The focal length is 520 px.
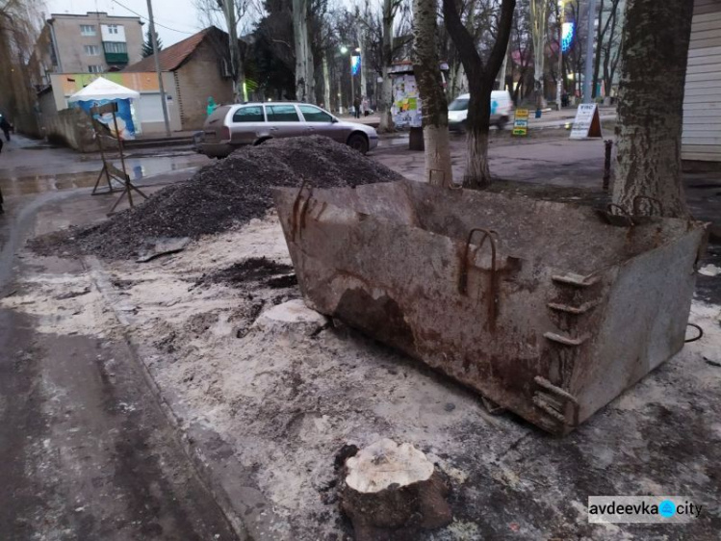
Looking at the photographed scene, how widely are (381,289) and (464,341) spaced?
735 mm

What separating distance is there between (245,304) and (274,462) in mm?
2300

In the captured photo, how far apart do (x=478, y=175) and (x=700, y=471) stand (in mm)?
8051

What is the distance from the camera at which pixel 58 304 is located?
5245 mm

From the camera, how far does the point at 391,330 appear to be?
11.7ft

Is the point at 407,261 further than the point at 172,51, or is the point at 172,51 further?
the point at 172,51

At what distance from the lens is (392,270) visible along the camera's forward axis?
11.1 ft

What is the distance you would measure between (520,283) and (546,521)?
109 cm

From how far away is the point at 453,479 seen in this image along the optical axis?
8.41ft

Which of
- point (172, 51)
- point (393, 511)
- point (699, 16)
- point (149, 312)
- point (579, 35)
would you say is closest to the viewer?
point (393, 511)

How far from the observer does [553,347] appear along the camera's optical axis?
2534mm

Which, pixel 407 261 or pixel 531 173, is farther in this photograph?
pixel 531 173

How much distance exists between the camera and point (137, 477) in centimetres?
274

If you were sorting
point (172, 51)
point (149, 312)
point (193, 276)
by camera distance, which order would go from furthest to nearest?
point (172, 51), point (193, 276), point (149, 312)

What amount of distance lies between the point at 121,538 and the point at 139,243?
17.7ft

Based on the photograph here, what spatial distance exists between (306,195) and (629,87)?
3590 millimetres

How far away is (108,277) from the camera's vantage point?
5991 millimetres

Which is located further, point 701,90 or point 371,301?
point 701,90

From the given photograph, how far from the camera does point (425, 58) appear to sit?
8.44m

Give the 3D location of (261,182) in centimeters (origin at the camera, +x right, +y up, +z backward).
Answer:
(-170, 151, -897)

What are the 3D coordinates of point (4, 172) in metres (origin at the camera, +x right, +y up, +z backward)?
(-12.23, 3.35, -17.93)

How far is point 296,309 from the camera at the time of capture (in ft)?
15.0

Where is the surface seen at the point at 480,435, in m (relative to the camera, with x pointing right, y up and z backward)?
(0.66, -0.91, -2.87)
